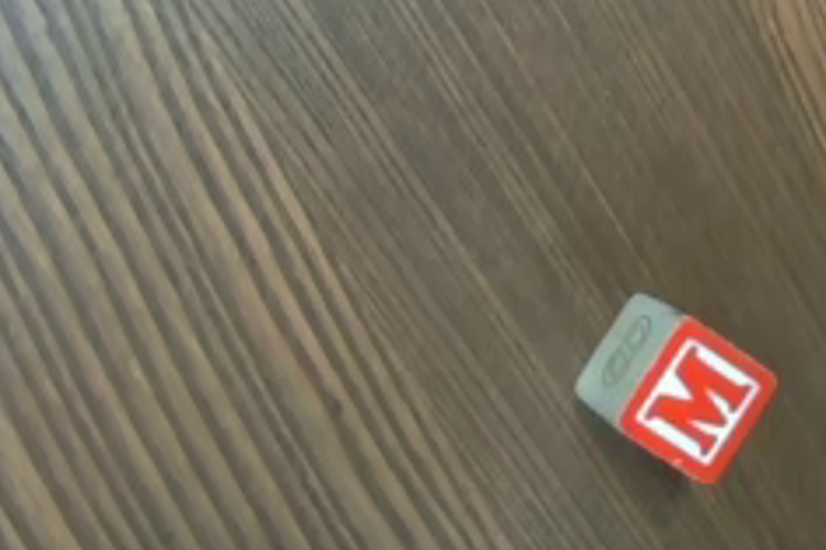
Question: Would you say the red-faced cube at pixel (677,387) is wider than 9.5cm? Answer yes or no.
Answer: No

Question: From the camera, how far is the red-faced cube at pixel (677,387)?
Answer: It's roughly 25.9cm from the lens.

